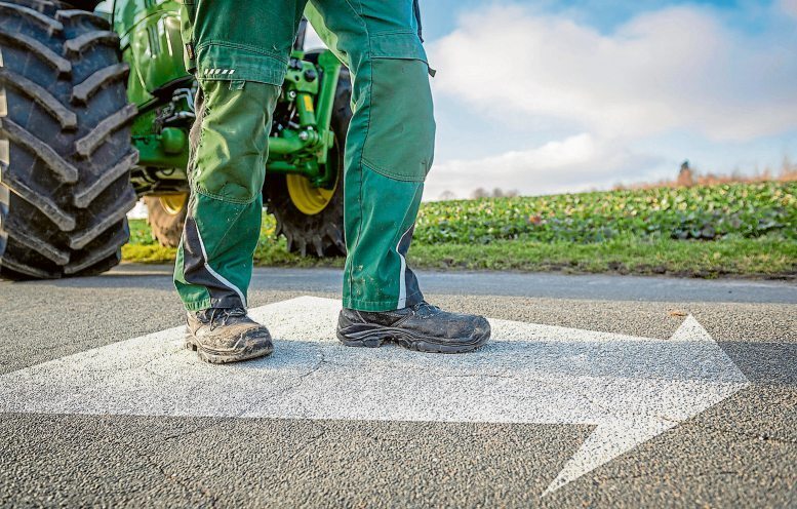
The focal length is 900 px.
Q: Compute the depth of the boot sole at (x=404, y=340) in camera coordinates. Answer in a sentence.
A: The estimated depth of the boot sole at (x=404, y=340) from the camera is 1.95 metres.
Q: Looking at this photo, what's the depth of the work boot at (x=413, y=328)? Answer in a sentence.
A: The range from the camera to the work boot at (x=413, y=328) is 1.95 metres.
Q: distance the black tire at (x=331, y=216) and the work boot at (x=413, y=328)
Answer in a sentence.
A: The work boot at (x=413, y=328) lies at a distance from the black tire at (x=331, y=216) of about 1.95 metres.
